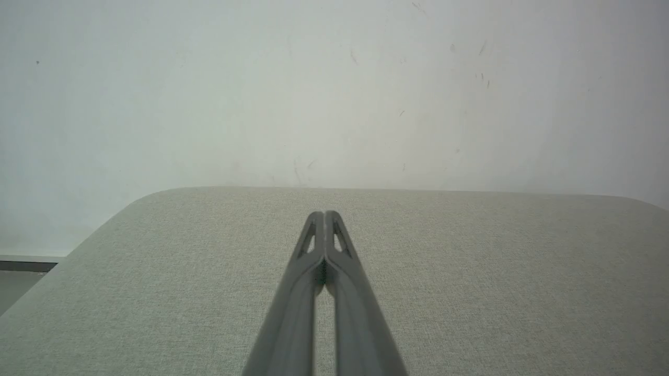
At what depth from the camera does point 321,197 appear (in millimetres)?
440

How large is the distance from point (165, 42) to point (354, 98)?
0.388 meters

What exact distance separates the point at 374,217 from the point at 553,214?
0.950 feet

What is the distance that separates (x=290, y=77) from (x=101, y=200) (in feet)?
1.942

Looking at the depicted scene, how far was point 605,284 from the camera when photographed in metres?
0.264

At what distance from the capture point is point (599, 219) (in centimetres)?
39.0

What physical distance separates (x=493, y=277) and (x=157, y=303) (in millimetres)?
341

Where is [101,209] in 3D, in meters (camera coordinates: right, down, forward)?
(-0.613, 0.075, 0.666)

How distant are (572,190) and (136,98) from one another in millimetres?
1109

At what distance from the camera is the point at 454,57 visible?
0.523 metres

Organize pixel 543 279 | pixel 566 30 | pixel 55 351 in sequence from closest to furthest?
pixel 55 351
pixel 543 279
pixel 566 30

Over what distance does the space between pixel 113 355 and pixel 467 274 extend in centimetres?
33.4

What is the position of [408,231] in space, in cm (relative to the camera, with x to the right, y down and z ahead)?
(10.2, 6.8, 34.5)

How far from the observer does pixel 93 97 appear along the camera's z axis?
1.740ft

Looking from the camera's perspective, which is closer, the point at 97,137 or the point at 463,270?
the point at 463,270

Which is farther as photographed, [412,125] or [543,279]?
[412,125]

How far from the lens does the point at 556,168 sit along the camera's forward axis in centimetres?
65.9

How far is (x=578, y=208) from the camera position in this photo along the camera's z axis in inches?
16.74

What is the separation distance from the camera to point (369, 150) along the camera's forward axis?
613mm

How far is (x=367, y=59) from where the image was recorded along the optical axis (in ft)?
1.707

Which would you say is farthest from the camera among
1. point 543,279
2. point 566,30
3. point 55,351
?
point 566,30

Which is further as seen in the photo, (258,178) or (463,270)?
(258,178)

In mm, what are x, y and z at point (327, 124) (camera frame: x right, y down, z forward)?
(-10, -128, 580)
